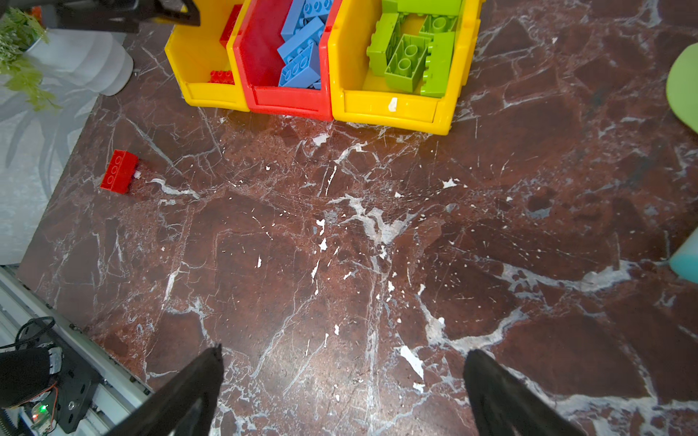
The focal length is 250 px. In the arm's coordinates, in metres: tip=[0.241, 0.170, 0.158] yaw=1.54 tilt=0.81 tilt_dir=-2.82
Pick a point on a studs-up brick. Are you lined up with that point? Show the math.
Studs-up brick: at (309, 35)
Spot straight below the gripper: (392, 321)
Error right in the image ≈ -0.076 m
Error up in the image ≈ 0.310 m
Image right, in the arm's axes = (cos(yaw), sin(yaw)) = (cos(1.54), sin(1.54)) = (0.031, 1.000)
Image up, in the arm's axes = (-sin(yaw), cos(yaw)) = (-1.000, 0.031)
Move = error right × image right + error up × image up = -0.076 × (0.031, 1.000) + 0.310 × (-1.000, 0.031) = (-0.312, -0.066) m
New position = tip + move = (0.241, 0.170) + (-0.312, -0.066) = (-0.071, 0.104) m
Distance to move = √((-0.312)² + (-0.066)²) = 0.319 m
Lined up (within 0.02 m)? 0.319 ≥ 0.02, so no
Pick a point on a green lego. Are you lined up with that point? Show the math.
Green lego: at (440, 50)
Spot straight below the gripper: (392, 321)
Error right in the image ≈ 0.067 m
Error up in the image ≈ 0.237 m
Image right, in the arm's axes = (cos(yaw), sin(yaw)) = (cos(1.54), sin(1.54)) = (0.031, 1.000)
Image up, in the arm's axes = (-sin(yaw), cos(yaw)) = (-1.000, 0.031)
Move = error right × image right + error up × image up = 0.067 × (0.031, 1.000) + 0.237 × (-1.000, 0.031) = (-0.235, 0.074) m
New position = tip + move = (0.241, 0.170) + (-0.235, 0.074) = (0.006, 0.244) m
Distance to move = √((-0.235)² + 0.074²) = 0.246 m
Lined up (within 0.02 m)? 0.246 ≥ 0.02, so no
